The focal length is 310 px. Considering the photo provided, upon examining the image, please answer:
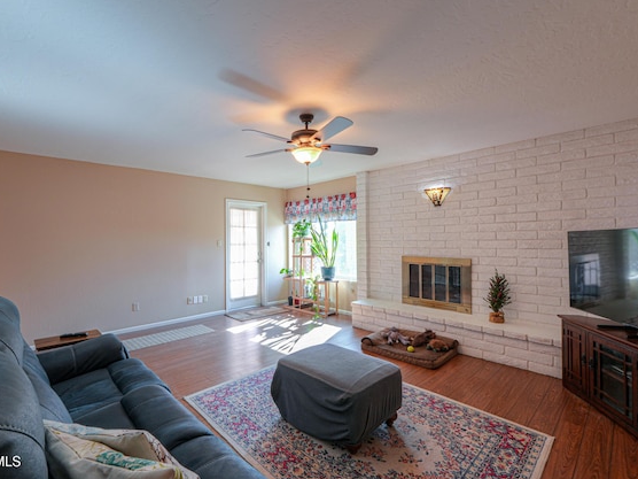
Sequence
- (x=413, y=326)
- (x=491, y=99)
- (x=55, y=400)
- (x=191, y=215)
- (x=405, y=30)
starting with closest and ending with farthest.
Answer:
(x=55, y=400) → (x=405, y=30) → (x=491, y=99) → (x=413, y=326) → (x=191, y=215)

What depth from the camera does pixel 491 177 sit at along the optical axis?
3.84 metres

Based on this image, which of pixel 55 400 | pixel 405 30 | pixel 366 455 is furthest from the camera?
pixel 366 455

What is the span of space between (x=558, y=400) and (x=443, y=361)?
99 cm

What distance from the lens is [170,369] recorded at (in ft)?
10.7

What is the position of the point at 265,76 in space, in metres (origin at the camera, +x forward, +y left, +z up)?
(2.08, 0.36, 1.09)

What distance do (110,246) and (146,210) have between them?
0.72 m

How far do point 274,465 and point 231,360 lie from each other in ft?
5.75

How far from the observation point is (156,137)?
321cm

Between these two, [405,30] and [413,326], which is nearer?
[405,30]

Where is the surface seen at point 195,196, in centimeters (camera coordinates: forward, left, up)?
(526, 212, 73)

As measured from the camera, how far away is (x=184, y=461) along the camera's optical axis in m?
1.11

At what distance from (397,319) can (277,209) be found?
3425 mm

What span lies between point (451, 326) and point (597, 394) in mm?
1457

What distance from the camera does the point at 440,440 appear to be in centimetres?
217

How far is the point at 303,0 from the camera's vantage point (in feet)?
4.75

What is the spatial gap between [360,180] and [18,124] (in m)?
4.18

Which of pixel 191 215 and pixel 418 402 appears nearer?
pixel 418 402

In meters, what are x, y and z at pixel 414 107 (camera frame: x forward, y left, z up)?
(2.63, -0.79, 1.10)

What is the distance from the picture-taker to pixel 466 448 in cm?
210

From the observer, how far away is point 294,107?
8.39 feet

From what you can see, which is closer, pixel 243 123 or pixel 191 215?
pixel 243 123

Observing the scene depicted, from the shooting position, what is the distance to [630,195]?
9.85 feet
